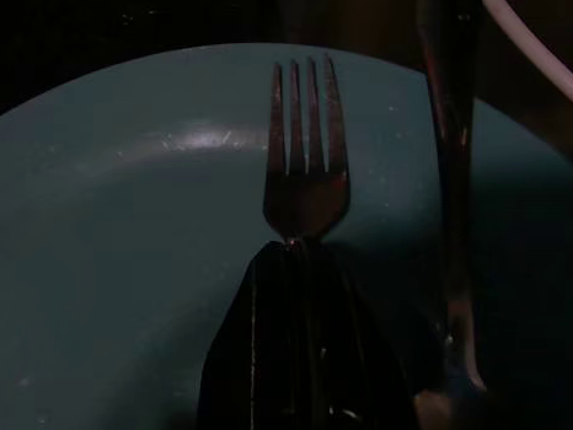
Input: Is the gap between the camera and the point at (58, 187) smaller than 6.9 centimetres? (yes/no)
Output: No
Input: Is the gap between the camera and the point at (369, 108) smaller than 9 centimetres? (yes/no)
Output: No
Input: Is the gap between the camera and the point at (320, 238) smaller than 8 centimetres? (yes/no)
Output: No
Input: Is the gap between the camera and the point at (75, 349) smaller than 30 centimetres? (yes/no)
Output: Yes
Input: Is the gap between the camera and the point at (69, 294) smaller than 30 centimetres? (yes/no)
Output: Yes
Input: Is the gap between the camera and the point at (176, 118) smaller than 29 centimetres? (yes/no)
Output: Yes
